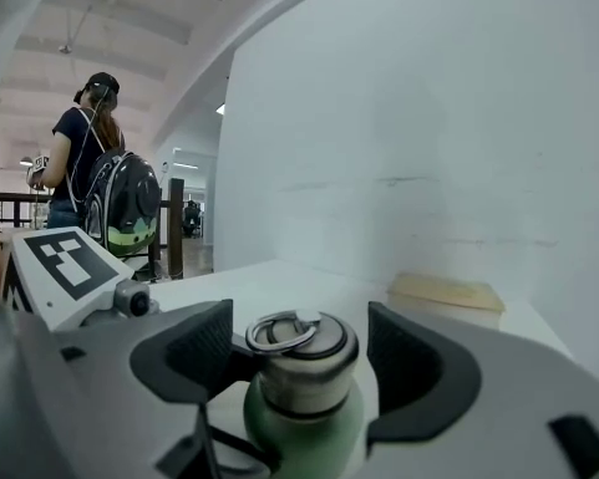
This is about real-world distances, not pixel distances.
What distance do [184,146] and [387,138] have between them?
5.037 metres

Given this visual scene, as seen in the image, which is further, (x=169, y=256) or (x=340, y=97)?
(x=169, y=256)

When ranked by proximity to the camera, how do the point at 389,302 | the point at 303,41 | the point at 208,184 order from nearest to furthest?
the point at 389,302, the point at 303,41, the point at 208,184

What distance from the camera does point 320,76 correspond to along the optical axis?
554 mm

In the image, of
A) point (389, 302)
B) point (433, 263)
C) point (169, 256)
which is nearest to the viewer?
point (389, 302)

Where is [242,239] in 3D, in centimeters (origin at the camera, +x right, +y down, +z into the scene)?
(-28.3, 0.4, 91.0)

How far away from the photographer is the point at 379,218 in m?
0.493

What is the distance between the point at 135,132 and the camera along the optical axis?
352.4 centimetres

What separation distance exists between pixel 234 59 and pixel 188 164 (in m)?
4.067

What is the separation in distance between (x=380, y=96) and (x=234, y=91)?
3.174ft

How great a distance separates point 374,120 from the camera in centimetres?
46.4

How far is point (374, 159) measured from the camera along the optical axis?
1.582 ft

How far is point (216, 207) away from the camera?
3.528ft

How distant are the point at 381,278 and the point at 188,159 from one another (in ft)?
17.191

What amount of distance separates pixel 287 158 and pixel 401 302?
2.024 ft

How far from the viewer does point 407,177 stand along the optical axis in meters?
0.433

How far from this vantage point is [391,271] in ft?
1.587

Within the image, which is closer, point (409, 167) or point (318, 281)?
point (409, 167)

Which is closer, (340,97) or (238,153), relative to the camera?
(340,97)

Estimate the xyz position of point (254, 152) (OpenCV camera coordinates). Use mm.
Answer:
(-214, -409, 813)

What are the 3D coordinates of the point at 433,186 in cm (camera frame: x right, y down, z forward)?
(33.6, -12.4, 39.5)

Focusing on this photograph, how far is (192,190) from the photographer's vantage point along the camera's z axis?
4.528 metres

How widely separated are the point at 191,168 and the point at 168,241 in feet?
10.779
